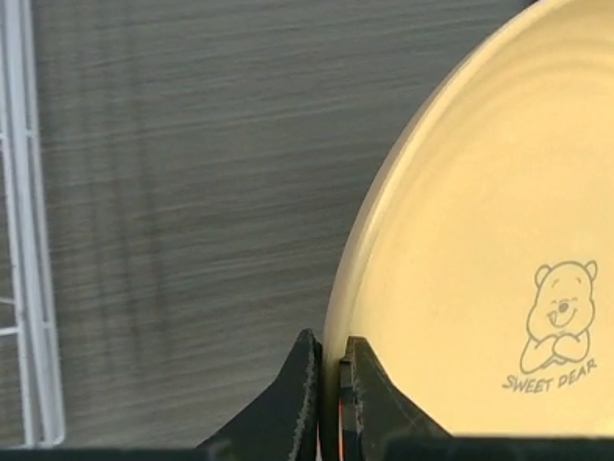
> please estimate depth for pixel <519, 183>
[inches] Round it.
7 in
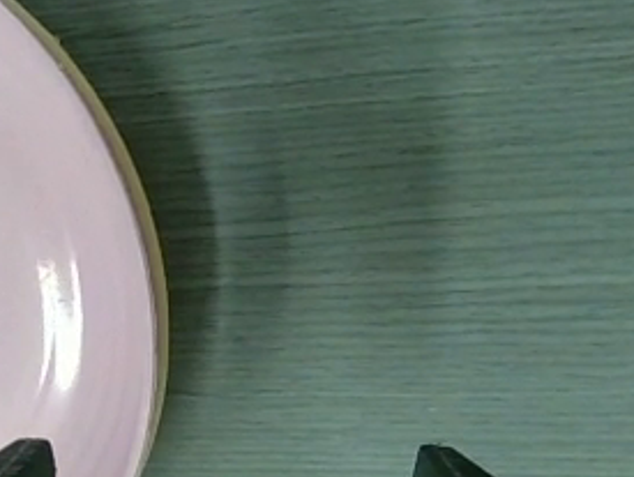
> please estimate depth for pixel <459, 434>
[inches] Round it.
9 in
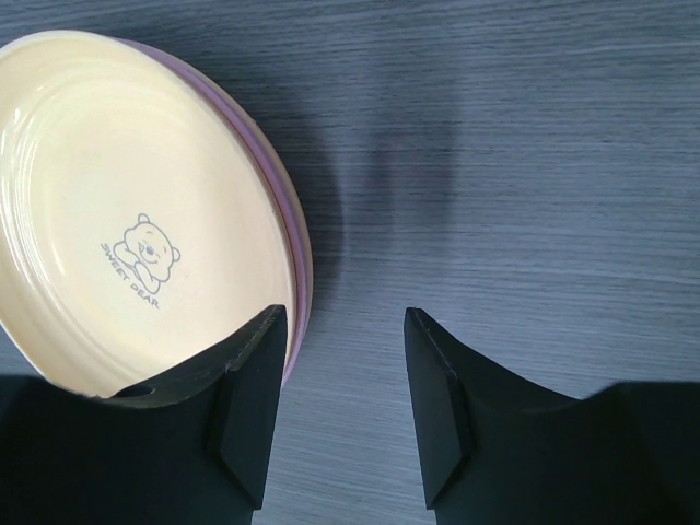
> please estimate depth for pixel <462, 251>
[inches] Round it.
8 in
